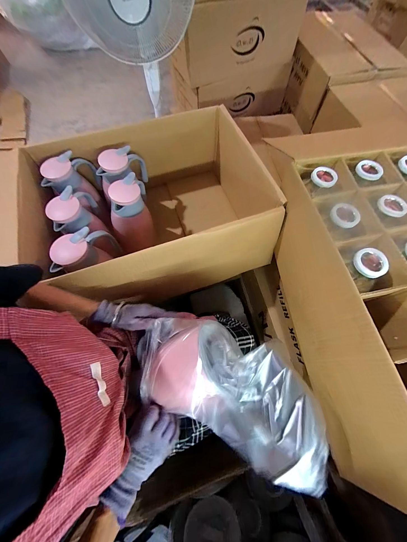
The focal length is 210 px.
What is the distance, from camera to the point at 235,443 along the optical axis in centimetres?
30.5

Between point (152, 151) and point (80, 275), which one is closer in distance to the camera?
point (80, 275)

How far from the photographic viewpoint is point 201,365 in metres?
0.343

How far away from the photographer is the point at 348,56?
0.954m

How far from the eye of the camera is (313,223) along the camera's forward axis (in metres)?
0.501

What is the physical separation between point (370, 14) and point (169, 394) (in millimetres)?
2885

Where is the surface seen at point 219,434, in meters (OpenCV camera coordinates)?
(0.024, 0.242, 0.312)

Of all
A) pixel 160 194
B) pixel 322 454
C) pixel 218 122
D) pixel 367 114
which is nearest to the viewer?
pixel 322 454

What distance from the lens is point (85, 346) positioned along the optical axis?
33.2 cm

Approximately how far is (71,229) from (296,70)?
5.066ft

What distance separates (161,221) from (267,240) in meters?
0.432

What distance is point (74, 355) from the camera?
29.2cm

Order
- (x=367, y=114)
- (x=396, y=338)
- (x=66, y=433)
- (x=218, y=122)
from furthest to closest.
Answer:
(x=367, y=114)
(x=218, y=122)
(x=396, y=338)
(x=66, y=433)

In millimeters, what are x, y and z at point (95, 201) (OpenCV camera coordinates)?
(-365, -234, 715)

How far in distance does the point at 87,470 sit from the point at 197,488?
0.437 meters

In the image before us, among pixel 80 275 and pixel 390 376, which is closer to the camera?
pixel 390 376

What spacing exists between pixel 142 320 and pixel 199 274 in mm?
223

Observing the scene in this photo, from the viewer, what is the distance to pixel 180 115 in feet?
2.254

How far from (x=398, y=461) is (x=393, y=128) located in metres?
1.504

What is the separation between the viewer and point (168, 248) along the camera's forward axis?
509mm

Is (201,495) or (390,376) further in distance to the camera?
(201,495)

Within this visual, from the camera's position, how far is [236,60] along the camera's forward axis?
1077 millimetres

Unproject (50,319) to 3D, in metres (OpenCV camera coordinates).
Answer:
(-0.213, 0.068, 0.294)
